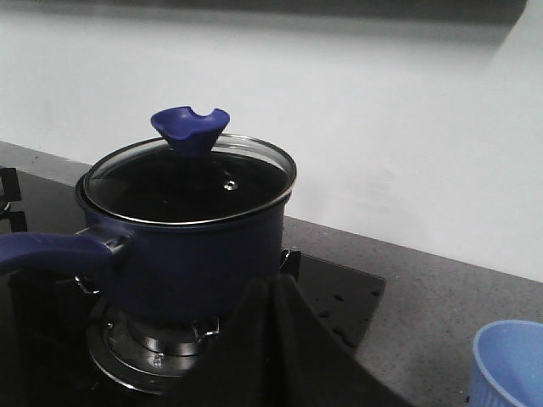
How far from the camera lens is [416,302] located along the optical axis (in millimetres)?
458

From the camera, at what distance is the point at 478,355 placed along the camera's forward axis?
25.9 centimetres

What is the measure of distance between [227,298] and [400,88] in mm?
345

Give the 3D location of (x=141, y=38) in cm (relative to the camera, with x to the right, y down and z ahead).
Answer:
(-20.4, -23.8, 63.9)

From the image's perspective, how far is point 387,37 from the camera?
0.496m

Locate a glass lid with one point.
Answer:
[191,181]

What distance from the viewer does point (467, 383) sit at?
35.6cm

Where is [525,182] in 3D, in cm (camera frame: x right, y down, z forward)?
(29.0, -1.4, 48.5)

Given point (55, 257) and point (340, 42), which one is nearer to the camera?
point (55, 257)

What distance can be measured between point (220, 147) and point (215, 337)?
16.3 centimetres

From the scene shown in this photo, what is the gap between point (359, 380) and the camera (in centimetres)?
6.7

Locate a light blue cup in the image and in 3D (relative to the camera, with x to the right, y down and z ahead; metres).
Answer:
(509, 365), at (0.146, 0.107, 0.261)

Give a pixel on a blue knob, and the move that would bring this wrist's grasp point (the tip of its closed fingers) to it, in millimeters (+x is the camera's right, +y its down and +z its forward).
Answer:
(191,129), offset (-66, -83, 210)

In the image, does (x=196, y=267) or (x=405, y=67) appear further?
(x=405, y=67)

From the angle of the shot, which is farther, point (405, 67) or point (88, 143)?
point (88, 143)

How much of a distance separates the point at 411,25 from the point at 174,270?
15.33 inches

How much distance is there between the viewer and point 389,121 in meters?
0.526

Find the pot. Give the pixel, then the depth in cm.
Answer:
(196, 255), 27.9 cm

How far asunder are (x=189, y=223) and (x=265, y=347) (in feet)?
0.635

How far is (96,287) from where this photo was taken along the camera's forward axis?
1.167ft

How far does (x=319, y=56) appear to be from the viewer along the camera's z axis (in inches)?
21.07
